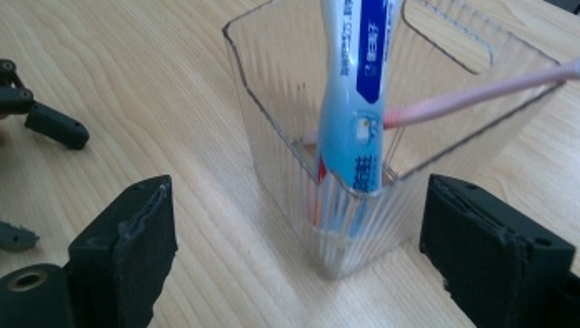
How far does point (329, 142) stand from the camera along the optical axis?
0.559ft

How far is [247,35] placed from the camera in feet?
0.581

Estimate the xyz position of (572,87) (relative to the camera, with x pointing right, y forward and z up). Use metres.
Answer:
(0.217, 0.294, 0.059)

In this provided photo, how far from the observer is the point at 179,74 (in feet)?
1.006

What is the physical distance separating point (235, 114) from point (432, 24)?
204mm

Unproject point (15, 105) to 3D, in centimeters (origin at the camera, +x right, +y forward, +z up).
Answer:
(-17.9, 22.6, 3.8)

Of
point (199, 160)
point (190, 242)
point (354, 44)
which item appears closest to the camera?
point (354, 44)

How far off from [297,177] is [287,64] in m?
0.073

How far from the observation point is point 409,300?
199 mm

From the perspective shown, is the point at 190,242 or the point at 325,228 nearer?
the point at 325,228

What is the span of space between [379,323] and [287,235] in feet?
0.231

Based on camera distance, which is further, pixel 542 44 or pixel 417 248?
pixel 542 44

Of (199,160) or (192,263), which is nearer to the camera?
(192,263)

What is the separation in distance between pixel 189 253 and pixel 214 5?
262 millimetres

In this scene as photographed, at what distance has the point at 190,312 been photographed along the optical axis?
195 millimetres

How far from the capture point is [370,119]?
163mm

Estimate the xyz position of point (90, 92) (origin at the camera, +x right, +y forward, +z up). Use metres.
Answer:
(-0.168, 0.296, 0.060)

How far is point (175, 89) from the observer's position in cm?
29.6

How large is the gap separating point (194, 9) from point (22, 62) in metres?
0.168

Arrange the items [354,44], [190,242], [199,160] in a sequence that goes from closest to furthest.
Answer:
[354,44] → [190,242] → [199,160]

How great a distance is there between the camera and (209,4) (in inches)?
14.46

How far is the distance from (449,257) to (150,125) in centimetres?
24.1

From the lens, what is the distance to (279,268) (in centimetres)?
20.9
